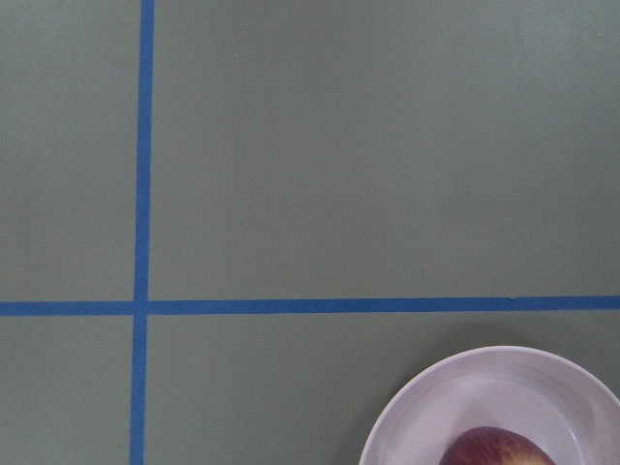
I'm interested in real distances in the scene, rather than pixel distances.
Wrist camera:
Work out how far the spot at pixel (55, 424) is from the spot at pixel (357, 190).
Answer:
Straight line: 274 mm.
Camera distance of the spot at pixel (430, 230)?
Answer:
That's 331 mm.
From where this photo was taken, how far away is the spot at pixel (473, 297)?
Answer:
It's roughly 329 mm from the lens.
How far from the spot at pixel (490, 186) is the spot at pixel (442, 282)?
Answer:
Estimated: 80 mm.
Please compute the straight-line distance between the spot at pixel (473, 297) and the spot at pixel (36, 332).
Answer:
Around 316 mm.
